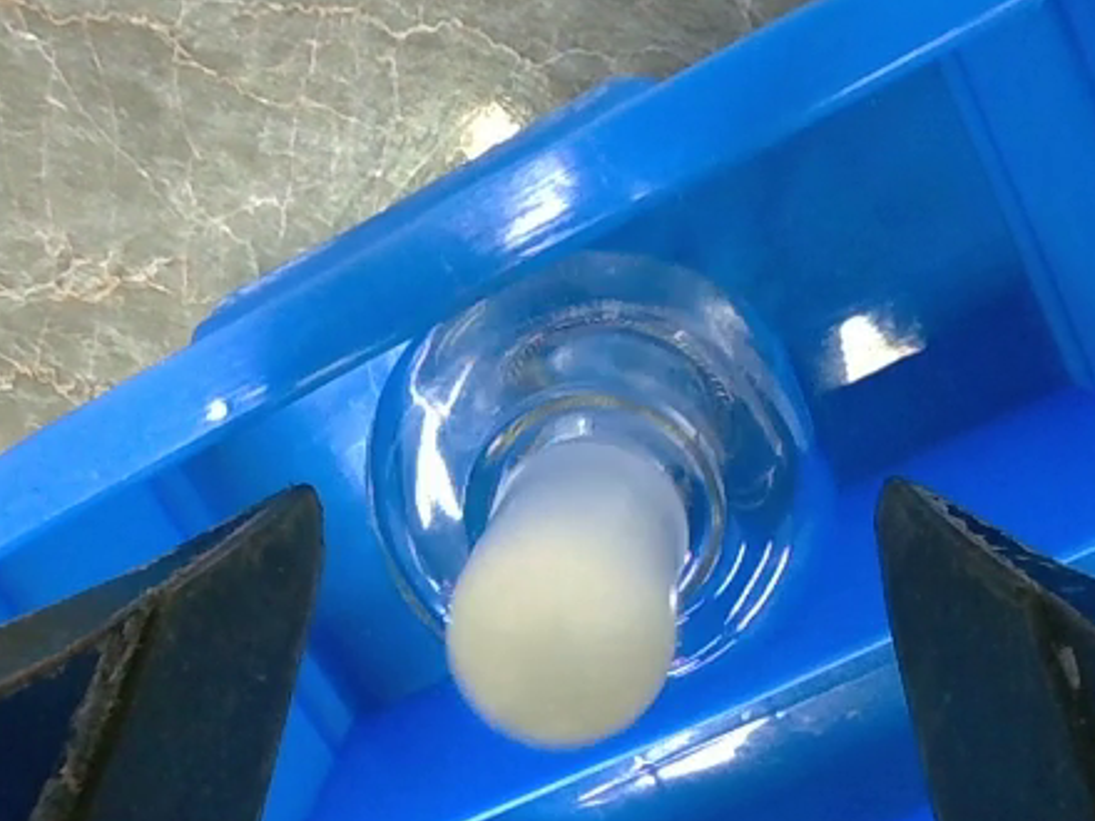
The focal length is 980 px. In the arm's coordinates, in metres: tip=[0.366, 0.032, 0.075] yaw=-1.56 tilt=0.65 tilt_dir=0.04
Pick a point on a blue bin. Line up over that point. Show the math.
Blue bin: pixel (989, 180)
Spot straight below the gripper: (597, 511)
Offset right in the image ≈ 0.076 m
Offset up in the image ≈ 0.048 m
Image right, in the arm's axes = (cos(yaw), sin(yaw)) = (cos(-1.56), sin(-1.56)) = (0.011, -1.000)
Image up, in the arm's axes = (-sin(yaw), cos(yaw)) = (1.000, 0.011)
Move = offset right · image right + offset up · image up = 0.076 · (0.011, -1.000) + 0.048 · (1.000, 0.011) = (0.049, -0.075) m
New position = tip + move = (0.366, 0.032) + (0.049, -0.075) = (0.415, -0.043) m
Distance to move = √(0.049² + (-0.075)²) = 0.090 m
Lined up already (within 0.02 m)? 0.090 ≥ 0.02, so no
